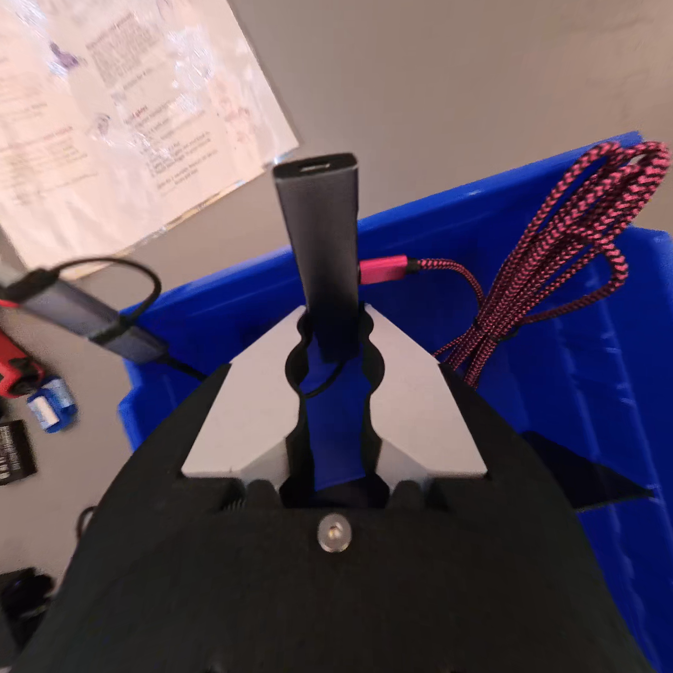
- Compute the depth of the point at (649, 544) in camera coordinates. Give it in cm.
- 13.5 centimetres
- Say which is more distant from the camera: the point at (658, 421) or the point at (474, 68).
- the point at (474, 68)
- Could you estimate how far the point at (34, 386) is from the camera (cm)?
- 23.6 centimetres
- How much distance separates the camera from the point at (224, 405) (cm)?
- 7.9 centimetres
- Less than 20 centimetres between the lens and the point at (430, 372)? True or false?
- true
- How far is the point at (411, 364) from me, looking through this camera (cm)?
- 9.3 centimetres
